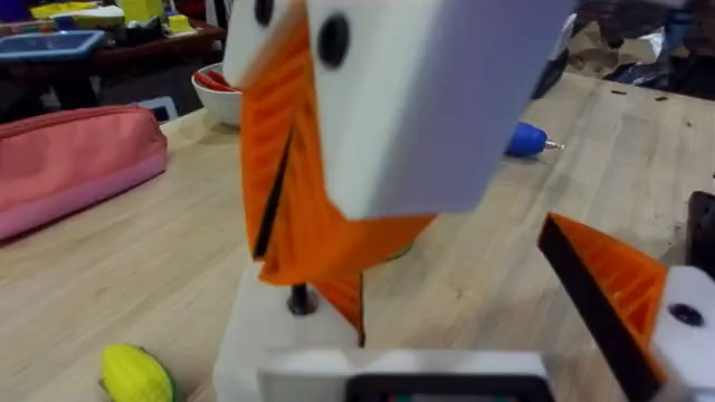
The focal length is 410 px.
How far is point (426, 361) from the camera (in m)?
0.091
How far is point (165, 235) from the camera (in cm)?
43.6
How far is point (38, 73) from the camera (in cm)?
117.5
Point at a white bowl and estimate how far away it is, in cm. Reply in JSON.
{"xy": [218, 95], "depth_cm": 57.9}
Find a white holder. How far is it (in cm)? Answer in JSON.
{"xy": [259, 324], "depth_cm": 12.0}
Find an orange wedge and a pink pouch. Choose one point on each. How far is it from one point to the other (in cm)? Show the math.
Orange wedge: at (609, 278), depth ≈ 10.5 cm
Pink pouch: at (67, 168), depth ≈ 45.3 cm
Gap in the image plane ≈ 39.0 cm
Depth gap = 45.3 − 10.5 = 34.8 cm
Distance = √(gap in the image plane² + depth gap²) = √(39.0² + 34.8²) = 52.3 cm
